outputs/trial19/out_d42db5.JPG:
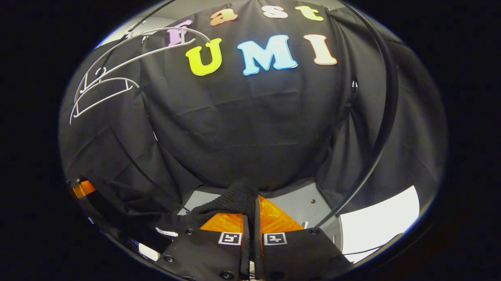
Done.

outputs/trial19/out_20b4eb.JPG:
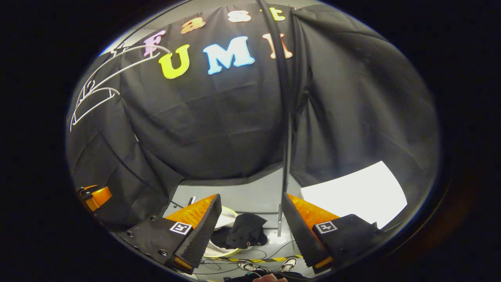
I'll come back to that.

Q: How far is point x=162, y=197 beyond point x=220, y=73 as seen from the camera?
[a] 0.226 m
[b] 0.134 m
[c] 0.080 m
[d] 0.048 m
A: [a]
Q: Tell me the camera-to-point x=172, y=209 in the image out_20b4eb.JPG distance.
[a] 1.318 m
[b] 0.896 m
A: [b]
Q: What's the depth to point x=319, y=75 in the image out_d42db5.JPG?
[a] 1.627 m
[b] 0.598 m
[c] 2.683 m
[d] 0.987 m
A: [b]
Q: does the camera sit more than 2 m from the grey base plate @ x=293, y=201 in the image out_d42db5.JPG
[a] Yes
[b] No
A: [b]
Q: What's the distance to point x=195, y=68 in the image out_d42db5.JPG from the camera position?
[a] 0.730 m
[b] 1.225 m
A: [a]
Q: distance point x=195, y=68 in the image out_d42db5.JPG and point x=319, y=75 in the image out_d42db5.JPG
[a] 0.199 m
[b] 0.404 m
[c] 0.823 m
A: [c]
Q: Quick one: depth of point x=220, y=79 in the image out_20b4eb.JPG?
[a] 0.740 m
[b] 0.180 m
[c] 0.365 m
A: [a]
